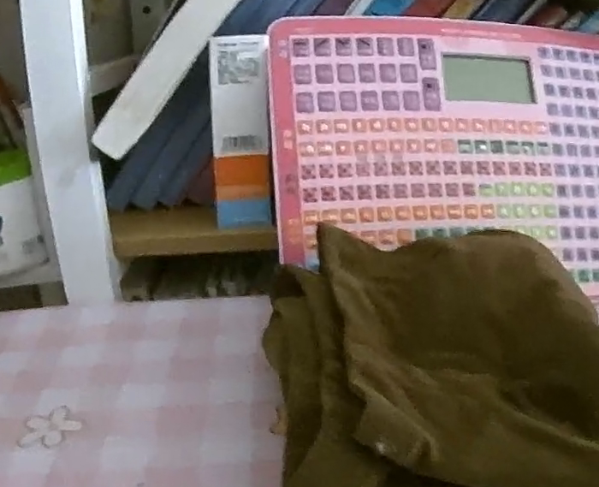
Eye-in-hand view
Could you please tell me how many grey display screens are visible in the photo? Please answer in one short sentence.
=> There is one grey display screen.
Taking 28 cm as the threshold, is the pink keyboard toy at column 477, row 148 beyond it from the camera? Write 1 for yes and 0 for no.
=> 1
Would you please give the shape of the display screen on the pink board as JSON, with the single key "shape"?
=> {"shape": "rectangular"}
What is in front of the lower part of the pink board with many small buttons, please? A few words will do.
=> A brown cloth
